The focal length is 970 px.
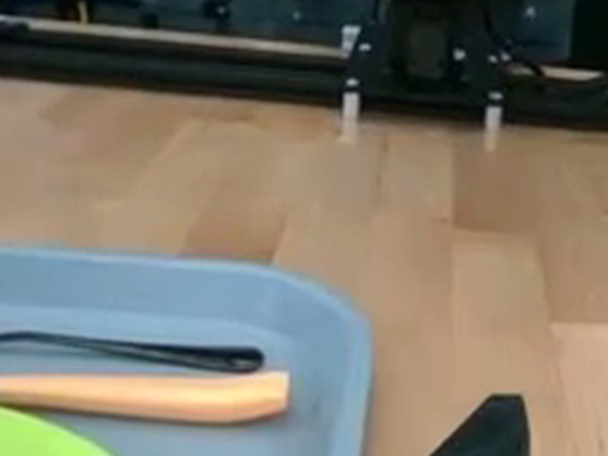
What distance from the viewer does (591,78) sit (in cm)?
75.7

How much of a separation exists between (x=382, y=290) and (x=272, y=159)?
7.49 inches

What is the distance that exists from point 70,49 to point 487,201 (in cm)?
38.1

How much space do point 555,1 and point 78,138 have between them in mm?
679

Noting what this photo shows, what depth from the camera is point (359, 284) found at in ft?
1.663

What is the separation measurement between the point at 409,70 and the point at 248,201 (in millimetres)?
219

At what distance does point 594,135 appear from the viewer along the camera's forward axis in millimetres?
742

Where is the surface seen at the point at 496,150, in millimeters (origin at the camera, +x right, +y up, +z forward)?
(143, 57, 703)

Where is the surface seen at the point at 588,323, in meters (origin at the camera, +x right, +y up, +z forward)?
(0.145, -0.049, 0.476)

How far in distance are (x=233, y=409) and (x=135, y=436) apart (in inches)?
1.50

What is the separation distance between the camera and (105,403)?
1.293 feet

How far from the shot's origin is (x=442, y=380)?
42.8cm

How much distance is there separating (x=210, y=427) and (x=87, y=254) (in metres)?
0.116

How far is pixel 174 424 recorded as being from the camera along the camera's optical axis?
0.394 m

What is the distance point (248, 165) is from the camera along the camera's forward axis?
0.650 m

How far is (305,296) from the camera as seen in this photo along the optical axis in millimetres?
443

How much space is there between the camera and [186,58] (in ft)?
2.686

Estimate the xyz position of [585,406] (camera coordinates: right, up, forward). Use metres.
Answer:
(0.124, -0.079, 0.410)
